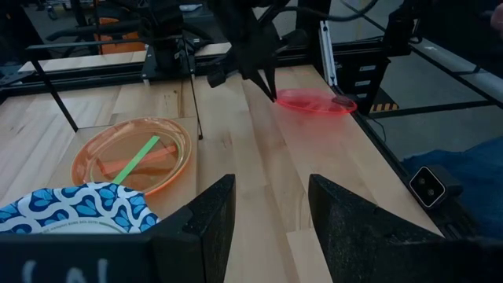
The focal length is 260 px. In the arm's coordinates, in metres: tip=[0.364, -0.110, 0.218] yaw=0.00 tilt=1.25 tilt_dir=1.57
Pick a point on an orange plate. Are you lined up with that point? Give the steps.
Orange plate: at (105, 154)
Where the gripper would land if lowered straight down: below the image
Offset right in the image ≈ -0.222 m
Offset up in the image ≈ 0.200 m
Image right, in the arm's axes = (cos(yaw), sin(yaw)) = (cos(0.00), sin(0.00)) = (1.000, 0.000)
Image up, in the arm's axes = (-sin(yaw), cos(yaw)) = (0.000, 1.000)
Move = offset right × image right + offset up × image up = -0.222 × (1.000, 0.000) + 0.200 × (0.000, 1.000) = (-0.222, 0.200) m
Target = tip + move = (0.364, -0.110) + (-0.222, 0.200) = (0.142, 0.090) m
Distance to move = √((-0.222)² + 0.200²) = 0.299 m
Lined up (within 0.02 m)? 0.299 ≥ 0.02, so no
